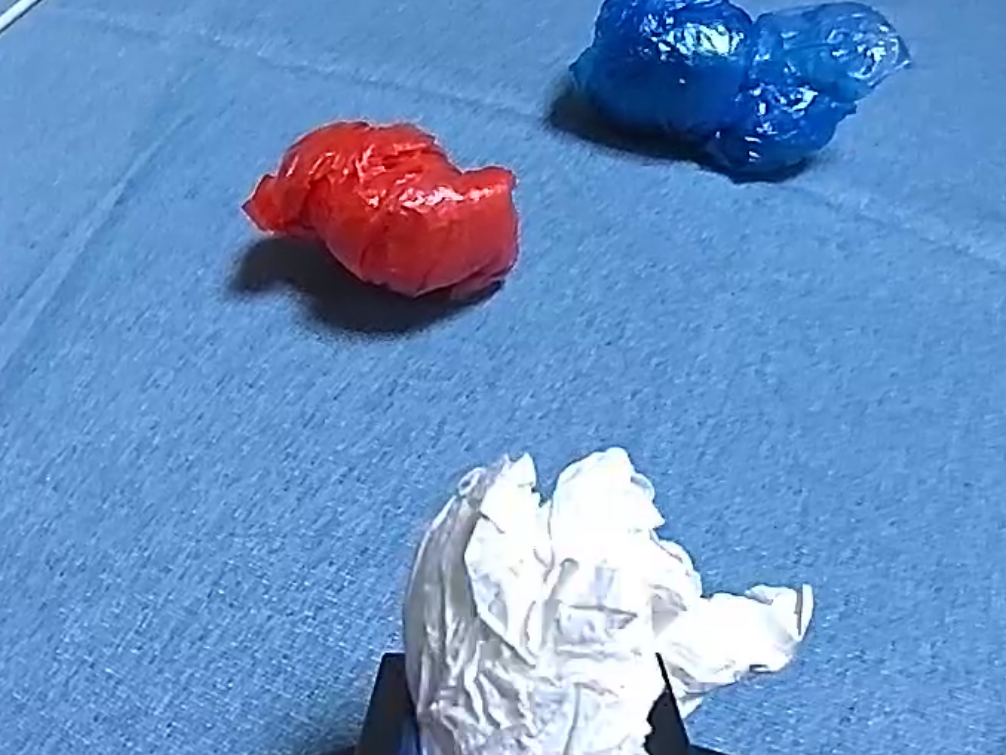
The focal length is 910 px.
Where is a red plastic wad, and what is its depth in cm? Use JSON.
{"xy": [395, 211], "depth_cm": 24.9}
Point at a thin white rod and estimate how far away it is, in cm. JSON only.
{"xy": [22, 3], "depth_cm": 45.4}
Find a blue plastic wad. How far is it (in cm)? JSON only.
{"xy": [729, 67], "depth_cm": 31.0}
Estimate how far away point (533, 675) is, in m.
0.092
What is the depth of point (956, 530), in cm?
23.7
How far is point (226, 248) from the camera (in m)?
0.306
